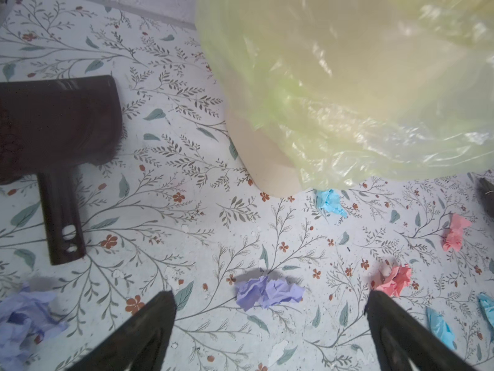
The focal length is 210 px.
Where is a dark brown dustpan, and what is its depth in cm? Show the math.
Position in the image: (57, 120)
Edge pixels: (57, 80), (57, 264)
Apparent size = 264 − 80 = 184 px
Physical size ≈ 24.4 cm
Depth = focal length × physical size / apparent size = 210 × 24.4 / 184 = 27.8 cm
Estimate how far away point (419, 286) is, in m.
0.365
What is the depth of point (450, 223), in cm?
44.5
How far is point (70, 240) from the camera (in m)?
0.235
